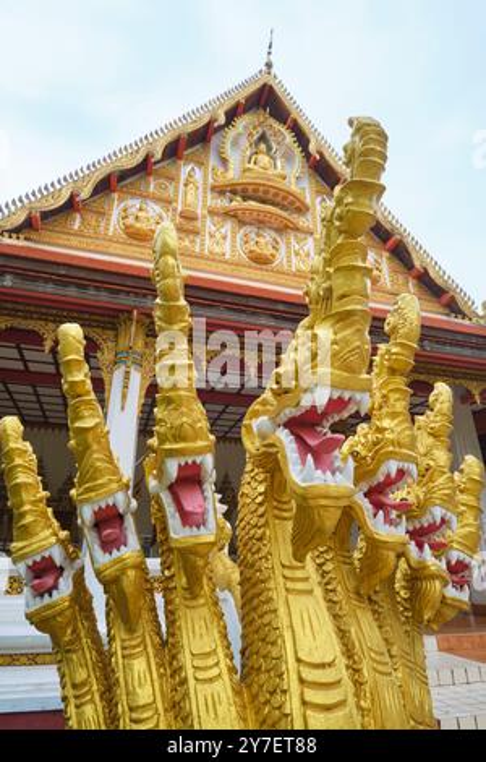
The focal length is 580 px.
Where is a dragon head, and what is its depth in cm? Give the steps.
Location: (324, 355)
Edges: (295, 556), (366, 119)
Apparent size = √((366 - 295)² + (556 - 119)²) = 443 px
Real size ≈ 151.4 cm
Depth = focal length × real size / apparent size = 580 × 151.4 / 443 = 198.2 cm
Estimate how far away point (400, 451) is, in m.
2.329
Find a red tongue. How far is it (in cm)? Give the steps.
Location: (188, 495)
Edges: (187, 464), (191, 526)
Apparent size = √((191 - 187)² + (526 - 464)²) = 62 px
Real size ≈ 23.1 cm
Depth = focal length × real size / apparent size = 580 × 23.1 / 62 = 216.1 cm
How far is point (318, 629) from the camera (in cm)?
226.4
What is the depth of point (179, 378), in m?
2.200
